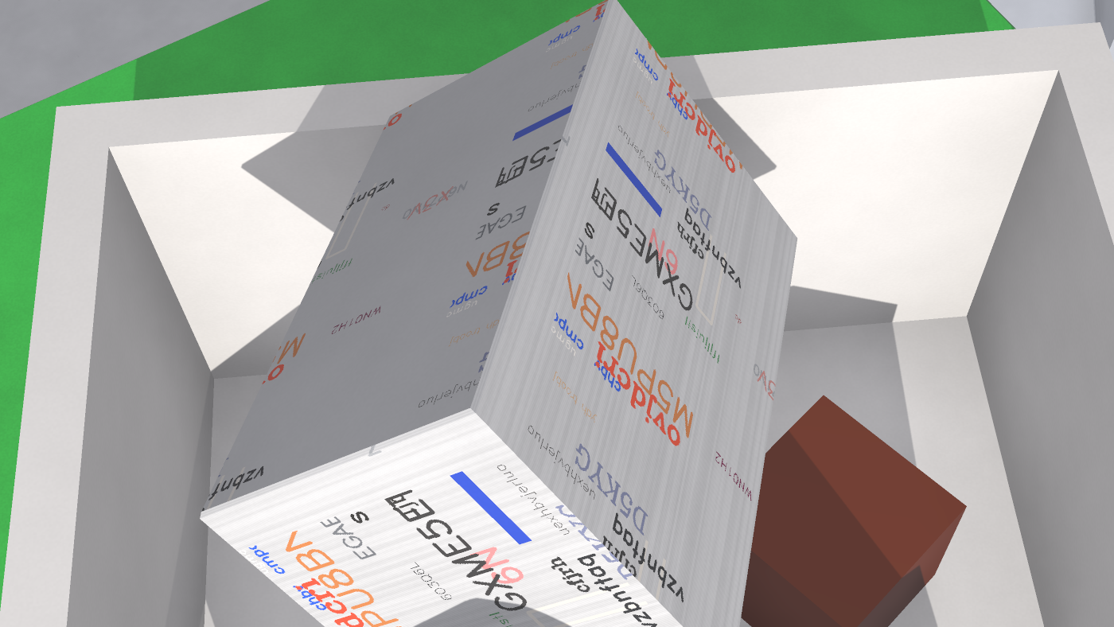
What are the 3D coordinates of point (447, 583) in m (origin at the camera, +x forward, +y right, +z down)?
(0.290, -0.020, 0.050)

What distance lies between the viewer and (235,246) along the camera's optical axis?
1.379 feet

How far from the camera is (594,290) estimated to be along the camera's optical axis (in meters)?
0.30

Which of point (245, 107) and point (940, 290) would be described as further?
point (940, 290)

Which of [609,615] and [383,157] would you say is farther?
[383,157]

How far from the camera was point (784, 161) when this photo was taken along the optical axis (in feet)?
1.33

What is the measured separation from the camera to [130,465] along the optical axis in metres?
0.38

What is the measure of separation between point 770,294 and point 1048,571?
5.09 inches

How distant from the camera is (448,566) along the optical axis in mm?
286

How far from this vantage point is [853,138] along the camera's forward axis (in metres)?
0.40

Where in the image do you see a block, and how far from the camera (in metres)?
(843,527), 0.398 metres

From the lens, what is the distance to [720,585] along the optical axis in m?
0.30

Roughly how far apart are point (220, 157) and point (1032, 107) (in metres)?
0.20

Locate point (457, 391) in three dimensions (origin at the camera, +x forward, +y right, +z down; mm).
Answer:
(263, -17, 13)

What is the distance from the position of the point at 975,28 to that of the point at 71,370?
0.34 m

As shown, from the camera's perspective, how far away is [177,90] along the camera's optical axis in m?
0.54

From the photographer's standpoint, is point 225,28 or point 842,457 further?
point 225,28

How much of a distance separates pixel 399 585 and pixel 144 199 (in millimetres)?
153
